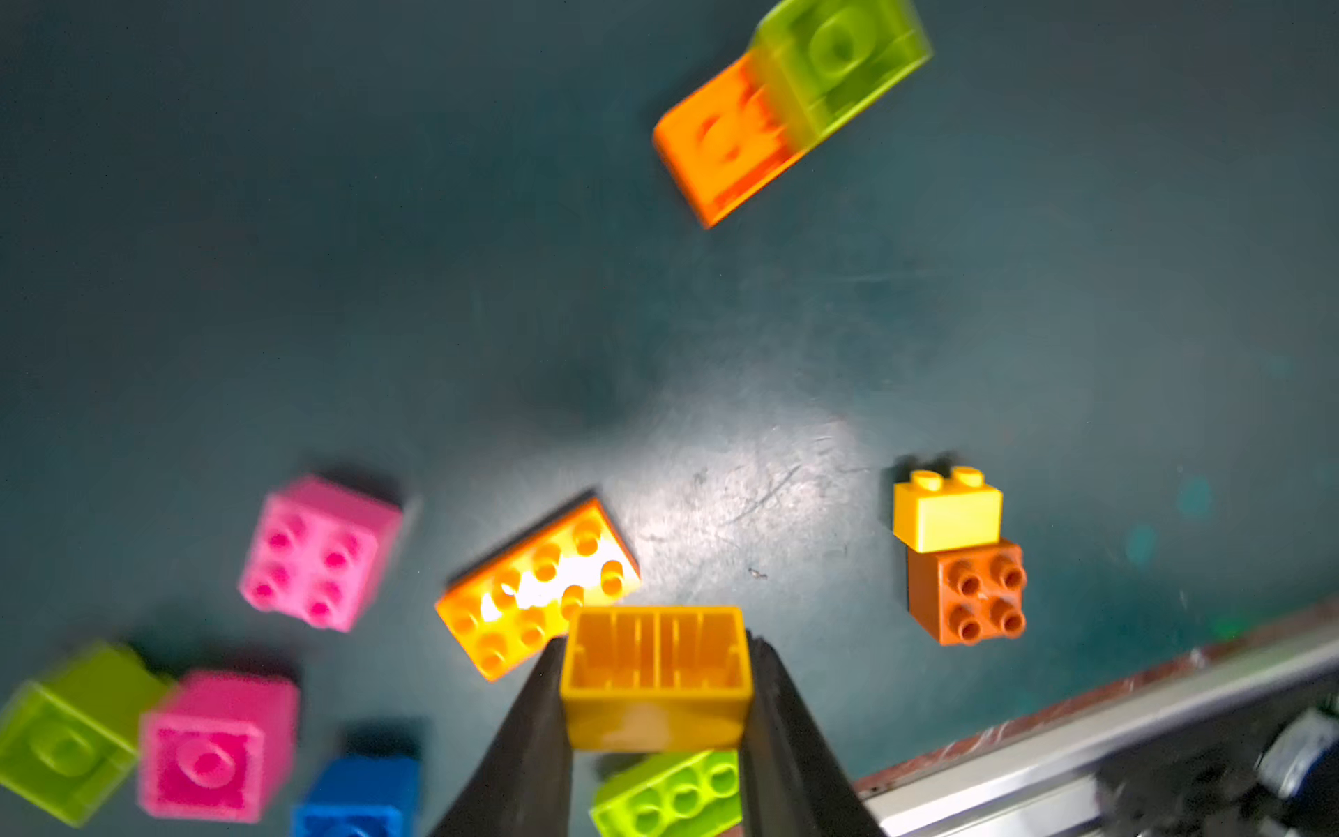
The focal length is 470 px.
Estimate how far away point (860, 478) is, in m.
0.174
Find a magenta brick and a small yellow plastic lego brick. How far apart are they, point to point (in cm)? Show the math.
Magenta brick: at (323, 542), depth: about 14.4 cm
Small yellow plastic lego brick: at (657, 672), depth: about 8.3 cm
Difference across the image: about 10.4 cm
Depth difference = 14.4 - 8.3 = 6.1 cm
Distance = sqrt(difference across the image^2 + depth difference^2) = sqrt(10.4^2 + 6.1^2) = 12.1 cm
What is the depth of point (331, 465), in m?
0.157
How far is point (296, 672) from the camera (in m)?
0.165
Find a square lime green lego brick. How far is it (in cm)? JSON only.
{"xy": [676, 797], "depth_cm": 17.5}
